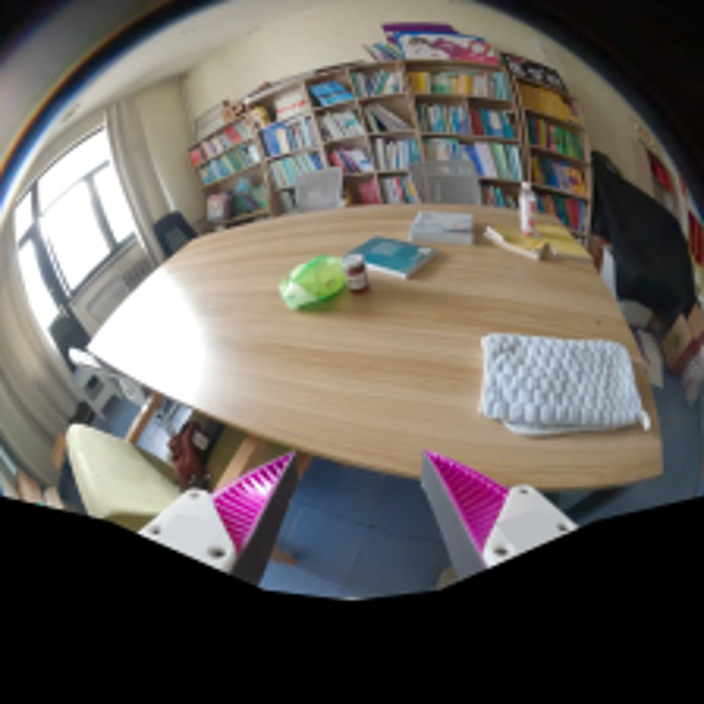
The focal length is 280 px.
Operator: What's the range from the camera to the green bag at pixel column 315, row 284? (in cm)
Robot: 66.7 cm
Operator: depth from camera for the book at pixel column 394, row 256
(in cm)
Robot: 76.2 cm
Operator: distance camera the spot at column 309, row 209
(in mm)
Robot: 2159 mm
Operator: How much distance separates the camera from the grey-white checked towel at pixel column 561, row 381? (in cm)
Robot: 34.8 cm
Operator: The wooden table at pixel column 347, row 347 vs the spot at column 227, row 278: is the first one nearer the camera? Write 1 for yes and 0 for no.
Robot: 1
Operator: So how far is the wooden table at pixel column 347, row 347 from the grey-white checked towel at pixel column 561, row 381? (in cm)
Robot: 41.2 cm
